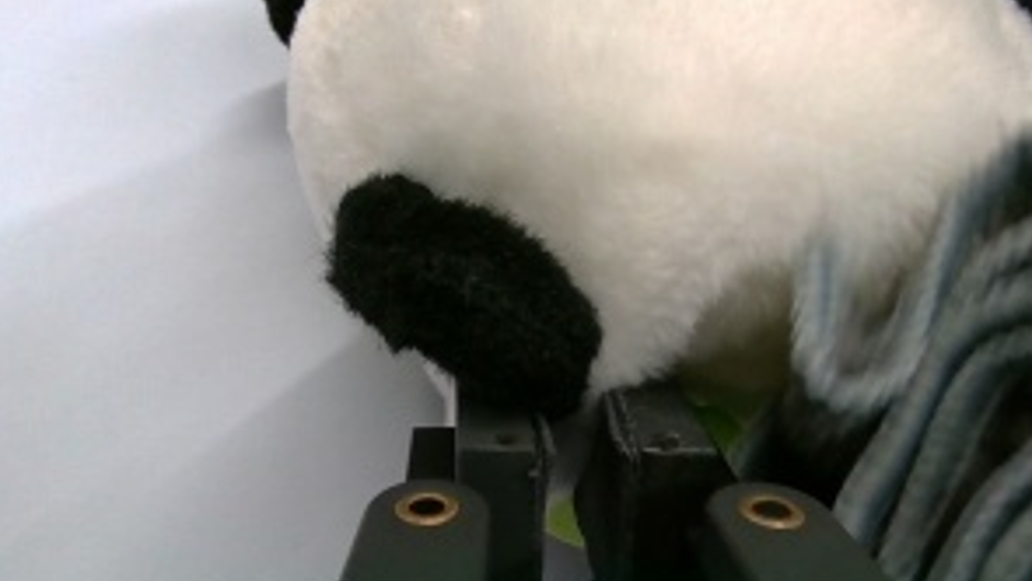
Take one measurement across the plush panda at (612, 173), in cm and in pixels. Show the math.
Actual size ≈ 9.8 cm
Edges: (302, 173), (970, 173)
Apparent size = 970 − 302 = 668 px
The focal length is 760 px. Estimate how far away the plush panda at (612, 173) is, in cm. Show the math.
Distance = focal length × actual size / apparent size = 760 × 9.8 / 668 = 11.1 cm
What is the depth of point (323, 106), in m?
0.097
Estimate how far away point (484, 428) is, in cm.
8.6
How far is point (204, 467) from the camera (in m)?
0.171
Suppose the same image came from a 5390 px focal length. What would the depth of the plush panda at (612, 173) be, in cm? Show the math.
Distance = focal length × actual size / apparent size = 5390 × 9.8 / 668 = 79.1 cm
